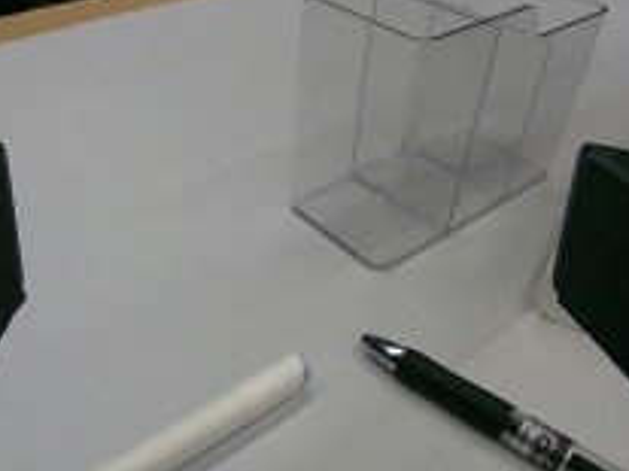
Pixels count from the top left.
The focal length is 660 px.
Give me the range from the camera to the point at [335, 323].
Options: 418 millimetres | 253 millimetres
253 millimetres
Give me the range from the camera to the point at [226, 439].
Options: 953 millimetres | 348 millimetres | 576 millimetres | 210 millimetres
210 millimetres
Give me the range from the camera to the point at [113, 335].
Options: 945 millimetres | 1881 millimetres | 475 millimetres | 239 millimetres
239 millimetres
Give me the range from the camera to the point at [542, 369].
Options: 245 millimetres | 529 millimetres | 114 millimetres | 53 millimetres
245 millimetres
